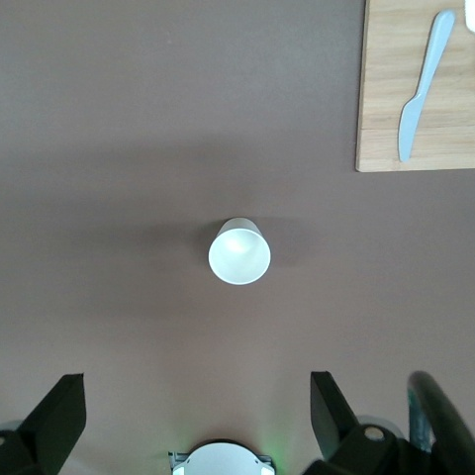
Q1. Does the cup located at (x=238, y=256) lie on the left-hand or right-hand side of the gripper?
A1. right

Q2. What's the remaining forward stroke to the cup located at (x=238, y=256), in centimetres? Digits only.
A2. 37.4

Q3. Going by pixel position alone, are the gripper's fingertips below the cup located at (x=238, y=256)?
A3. yes

